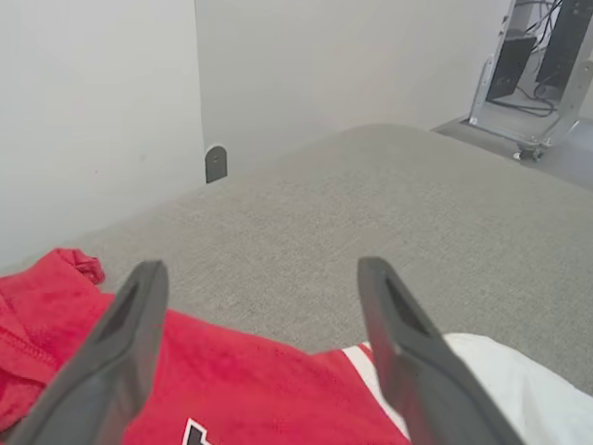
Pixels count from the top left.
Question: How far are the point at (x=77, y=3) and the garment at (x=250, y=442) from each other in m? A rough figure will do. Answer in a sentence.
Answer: They're about 0.46m apart.

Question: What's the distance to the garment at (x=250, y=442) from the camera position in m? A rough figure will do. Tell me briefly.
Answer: Approximately 0.24m.

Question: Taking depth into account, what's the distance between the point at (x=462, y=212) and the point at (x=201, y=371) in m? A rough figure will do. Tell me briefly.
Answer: Looks like 0.24m.

